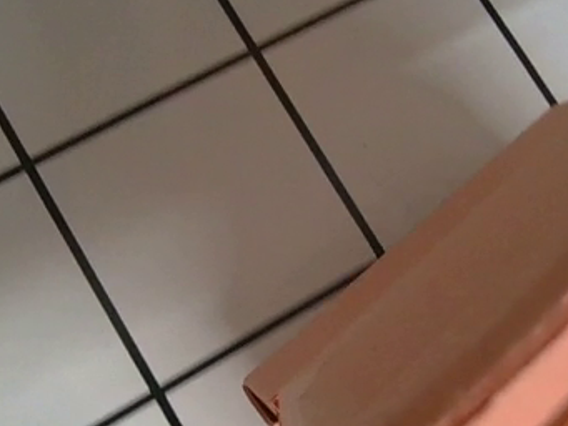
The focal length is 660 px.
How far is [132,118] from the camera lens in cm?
26.5

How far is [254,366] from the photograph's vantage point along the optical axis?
0.792 feet

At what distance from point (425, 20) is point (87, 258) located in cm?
17.0

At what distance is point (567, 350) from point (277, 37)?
0.170m

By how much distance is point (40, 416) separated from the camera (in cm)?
23.1

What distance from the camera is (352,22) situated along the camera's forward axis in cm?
28.4

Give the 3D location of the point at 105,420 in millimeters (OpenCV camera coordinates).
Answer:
(-64, 75, 233)

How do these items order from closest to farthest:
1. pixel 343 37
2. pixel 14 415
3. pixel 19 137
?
pixel 14 415 < pixel 19 137 < pixel 343 37

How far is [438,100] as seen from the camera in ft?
0.911

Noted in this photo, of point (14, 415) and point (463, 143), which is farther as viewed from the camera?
point (463, 143)

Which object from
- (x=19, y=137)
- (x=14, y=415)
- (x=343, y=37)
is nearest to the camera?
(x=14, y=415)

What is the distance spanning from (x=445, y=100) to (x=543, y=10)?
6.4 centimetres

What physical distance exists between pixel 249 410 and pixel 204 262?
58 millimetres

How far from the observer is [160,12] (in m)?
0.278

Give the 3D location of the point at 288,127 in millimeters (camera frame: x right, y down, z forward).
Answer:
(2, -34, 269)

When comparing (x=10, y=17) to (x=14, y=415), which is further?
(x=10, y=17)

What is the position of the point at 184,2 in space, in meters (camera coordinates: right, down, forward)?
(-0.040, -0.085, 0.281)

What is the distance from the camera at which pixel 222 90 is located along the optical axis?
0.890 ft

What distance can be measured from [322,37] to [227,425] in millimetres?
161

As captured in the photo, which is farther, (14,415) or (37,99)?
(37,99)

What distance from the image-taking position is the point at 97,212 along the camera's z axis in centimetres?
25.4

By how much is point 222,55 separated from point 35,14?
0.075 m

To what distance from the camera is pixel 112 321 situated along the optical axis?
24.3 cm
